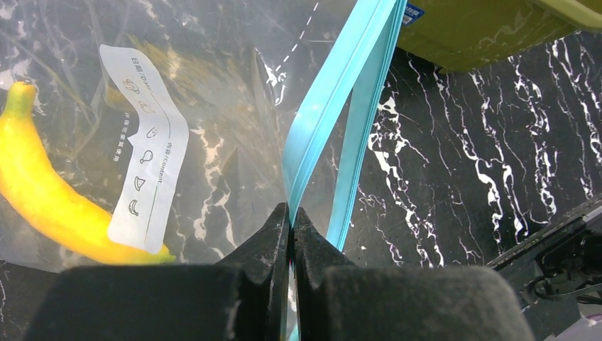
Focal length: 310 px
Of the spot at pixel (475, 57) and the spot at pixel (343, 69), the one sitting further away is the spot at pixel (475, 57).
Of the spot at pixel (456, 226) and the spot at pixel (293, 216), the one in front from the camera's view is the spot at pixel (293, 216).
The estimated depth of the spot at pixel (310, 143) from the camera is 10 centimetres.
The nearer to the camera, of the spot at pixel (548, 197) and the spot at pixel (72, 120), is the spot at pixel (72, 120).
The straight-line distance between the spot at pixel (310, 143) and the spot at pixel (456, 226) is 36 centimetres.
